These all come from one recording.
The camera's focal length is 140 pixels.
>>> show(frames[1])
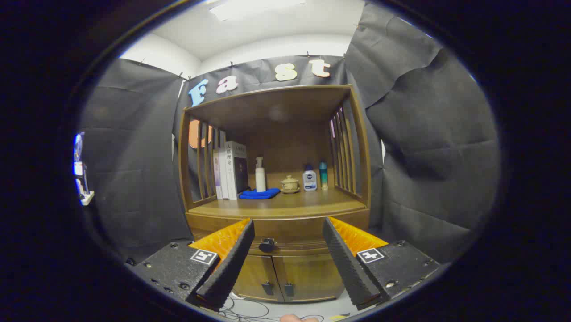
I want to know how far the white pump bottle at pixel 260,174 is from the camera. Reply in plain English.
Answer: The picture puts the white pump bottle at pixel 260,174 at a depth of 25.6 in.
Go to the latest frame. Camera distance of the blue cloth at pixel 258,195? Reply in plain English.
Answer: In camera coordinates, the blue cloth at pixel 258,195 has a depth of 21.8 in.
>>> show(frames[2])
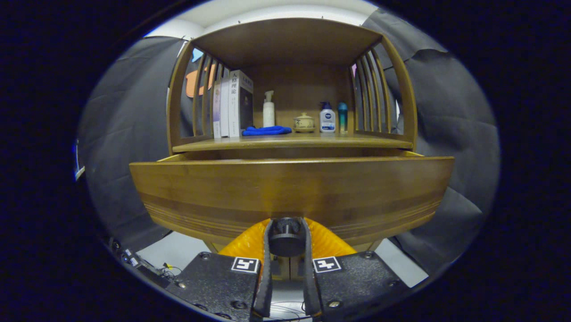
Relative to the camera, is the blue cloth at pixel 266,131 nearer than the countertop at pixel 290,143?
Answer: No.
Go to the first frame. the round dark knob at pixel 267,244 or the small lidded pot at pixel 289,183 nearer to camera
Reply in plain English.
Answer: Looking at the round dark knob at pixel 267,244 and the small lidded pot at pixel 289,183, what sits nearer the lens is the round dark knob.
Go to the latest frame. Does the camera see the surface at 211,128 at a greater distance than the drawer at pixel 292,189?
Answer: Yes.
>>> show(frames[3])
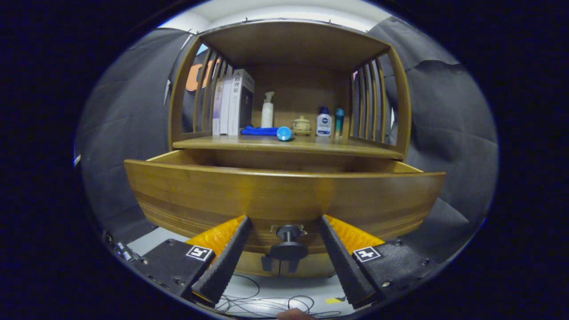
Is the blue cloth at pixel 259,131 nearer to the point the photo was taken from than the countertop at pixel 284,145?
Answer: No.
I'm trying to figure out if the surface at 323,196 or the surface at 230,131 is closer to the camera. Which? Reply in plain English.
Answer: Out of the surface at 323,196 and the surface at 230,131, closest to the camera is the surface at 323,196.
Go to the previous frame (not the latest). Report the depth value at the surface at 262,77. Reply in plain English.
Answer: The surface at 262,77 lies at roughly 19.7 in from the camera.
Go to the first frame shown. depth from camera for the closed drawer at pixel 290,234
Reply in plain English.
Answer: Measured from the camera, the closed drawer at pixel 290,234 is 12.6 in away.
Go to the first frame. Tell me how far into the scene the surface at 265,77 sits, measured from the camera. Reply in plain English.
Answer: The camera is separated from the surface at 265,77 by 44.0 in.
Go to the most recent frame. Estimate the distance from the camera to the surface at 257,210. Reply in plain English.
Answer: Measured from the camera, the surface at 257,210 is 5.5 in away.
